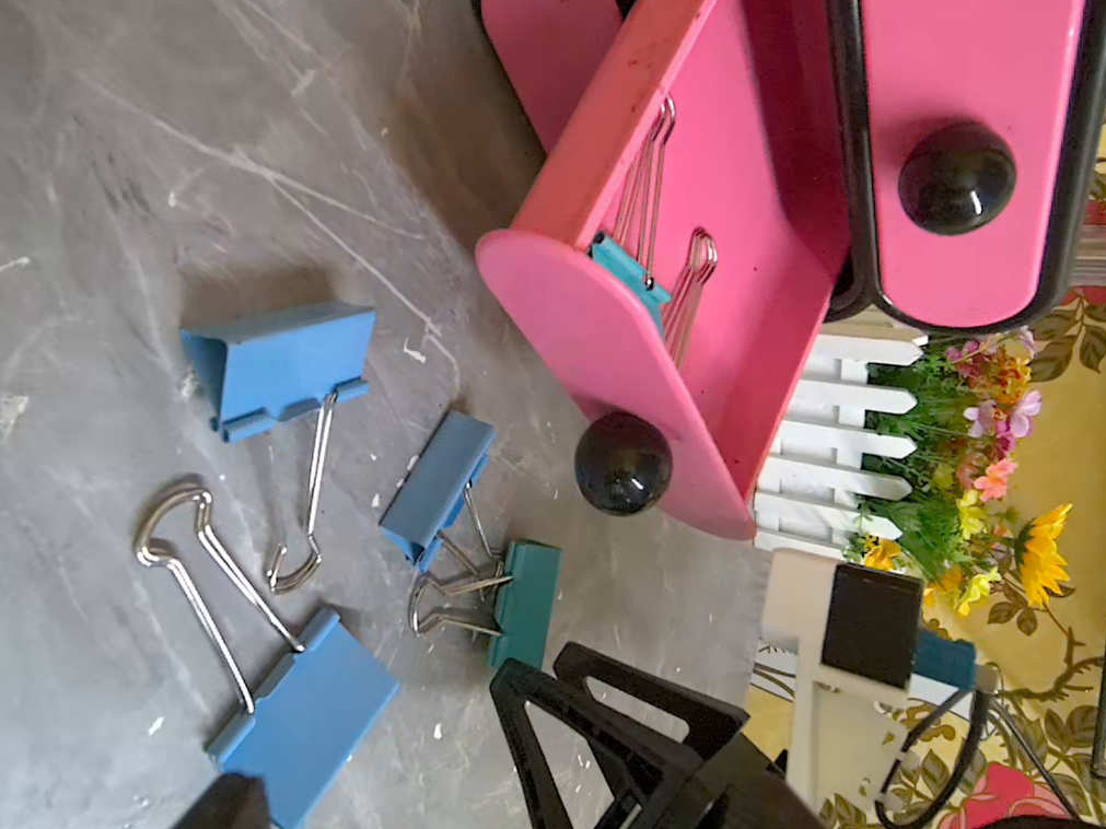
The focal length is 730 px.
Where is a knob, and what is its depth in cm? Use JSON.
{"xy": [958, 167], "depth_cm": 22.3}
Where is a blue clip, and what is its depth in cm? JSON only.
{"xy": [274, 363], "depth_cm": 19.0}
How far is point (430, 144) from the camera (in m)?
0.254
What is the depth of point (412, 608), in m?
0.275
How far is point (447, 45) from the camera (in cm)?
25.6
